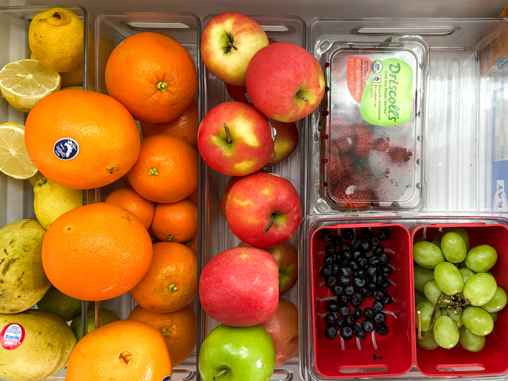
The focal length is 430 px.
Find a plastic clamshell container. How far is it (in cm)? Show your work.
Location: (372, 121)
Opposite edges: (372, 208), (373, 37)
Span in pixels = √((373 − 372)² + (208 − 37)²) = 171 px
Real span ≈ 18.2 cm
Depth = focal length × real span ÷ span in pixels = 430 × 18.2 ÷ 171 = 45.8 cm
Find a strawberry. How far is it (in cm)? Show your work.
Location: (352, 192)
Opposite edges: (333, 193), (369, 191)
Span in pixels = √((369 − 333)² + (193 − 191)²) = 36 px
Real span ≈ 3.9 cm
Depth = focal length × real span ÷ span in pixels = 430 × 3.9 ÷ 36 = 46.6 cm
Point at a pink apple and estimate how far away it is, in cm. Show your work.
Location: (240, 287)
Opposite edges: (204, 309), (276, 263)
Span in pixels = √((276 − 204)² + (309 − 263)²) = 85 px
Real span ≈ 7.8 cm
Depth = focal length × real span ÷ span in pixels = 430 × 7.8 ÷ 85 = 39.5 cm
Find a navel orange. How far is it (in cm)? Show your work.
Location: (82, 139)
Opposite edges: (25, 127), (139, 151)
Span in pixels = √((139 − 25)² + (151 − 127)²) = 116 px
Real span ≈ 10.3 cm
Depth = focal length × real span ÷ span in pixels = 430 × 10.3 ÷ 116 = 38.2 cm
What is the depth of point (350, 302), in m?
0.442
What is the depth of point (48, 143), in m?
0.372
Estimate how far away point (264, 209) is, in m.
0.395
